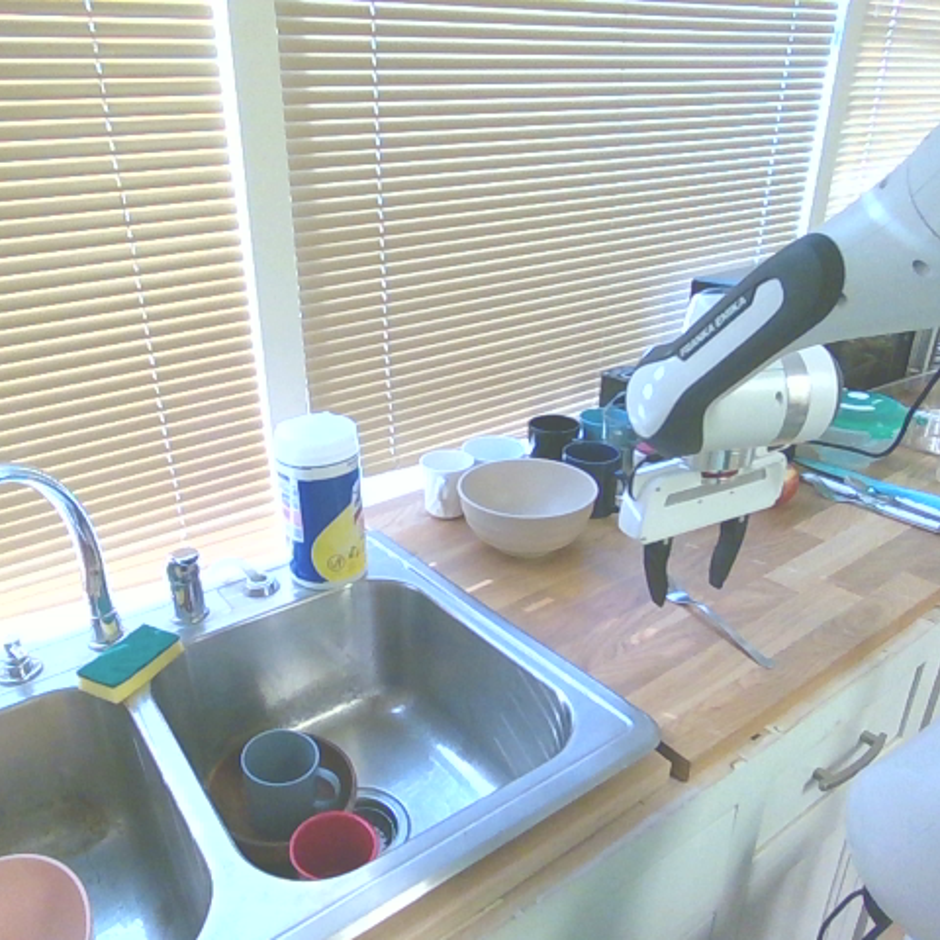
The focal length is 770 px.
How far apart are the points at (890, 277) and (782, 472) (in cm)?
40.3
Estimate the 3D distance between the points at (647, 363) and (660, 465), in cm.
15.8
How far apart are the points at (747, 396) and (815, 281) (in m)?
0.161
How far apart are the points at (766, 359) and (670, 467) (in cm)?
25.2
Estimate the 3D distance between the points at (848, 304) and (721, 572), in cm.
46.1
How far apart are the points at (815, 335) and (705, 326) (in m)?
0.086
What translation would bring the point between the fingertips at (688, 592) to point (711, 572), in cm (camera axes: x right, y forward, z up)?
3.3, 1.4, 2.1
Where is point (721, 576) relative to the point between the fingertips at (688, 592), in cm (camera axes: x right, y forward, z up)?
3.8, 0.0, 1.8
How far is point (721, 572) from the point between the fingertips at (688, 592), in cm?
4.4
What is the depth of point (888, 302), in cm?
47.8
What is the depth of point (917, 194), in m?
0.444
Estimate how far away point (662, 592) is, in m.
0.848
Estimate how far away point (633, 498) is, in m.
0.786
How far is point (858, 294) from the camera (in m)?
0.484
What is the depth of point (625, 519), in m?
0.799
